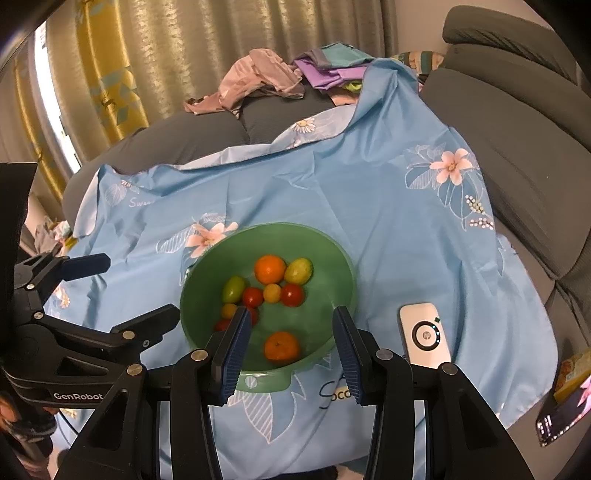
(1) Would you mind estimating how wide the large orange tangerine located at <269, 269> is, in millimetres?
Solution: 48 millimetres.
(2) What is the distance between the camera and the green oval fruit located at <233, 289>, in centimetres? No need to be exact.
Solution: 31 centimetres.
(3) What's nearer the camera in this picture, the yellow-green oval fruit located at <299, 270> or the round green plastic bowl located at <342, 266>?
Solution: The round green plastic bowl.
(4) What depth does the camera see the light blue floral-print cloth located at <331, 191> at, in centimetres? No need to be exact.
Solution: 48 centimetres.
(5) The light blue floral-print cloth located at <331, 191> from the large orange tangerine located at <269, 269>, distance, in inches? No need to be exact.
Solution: 10 inches.
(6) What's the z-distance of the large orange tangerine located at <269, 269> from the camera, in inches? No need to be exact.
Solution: 12 inches.
